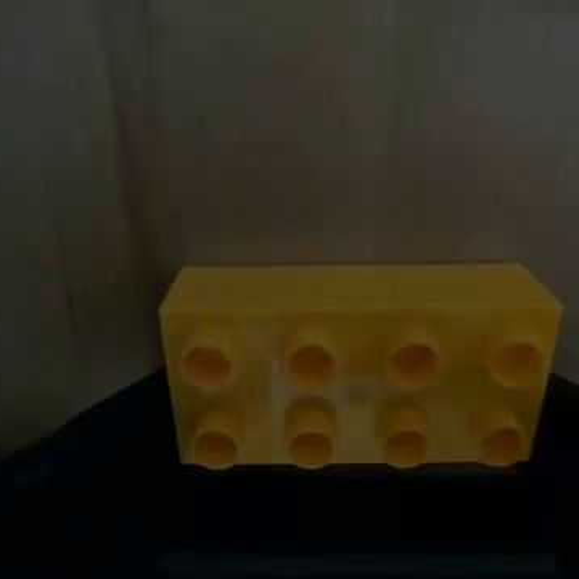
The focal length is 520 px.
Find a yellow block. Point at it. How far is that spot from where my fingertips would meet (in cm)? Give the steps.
Where the fingertips would meet: at (354, 382), depth ≈ 10.9 cm
Yellow block: at (359, 362), depth ≈ 8.3 cm
Forward = object depth - fingertip depth = 8.3 - 10.9 = -2.6 cm
Right of the fingertips ≈ -0.2 cm
Down from the fingertips ≈ -0.7 cm
Total distance = sqrt(forward^2 + right^2 + down^2) = sqrt((-2.6)^2 + (-0.2)^2 + (-0.7)^2) = 2.7 cm
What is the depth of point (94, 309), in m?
0.101
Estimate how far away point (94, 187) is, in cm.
9.1
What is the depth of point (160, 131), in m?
0.087
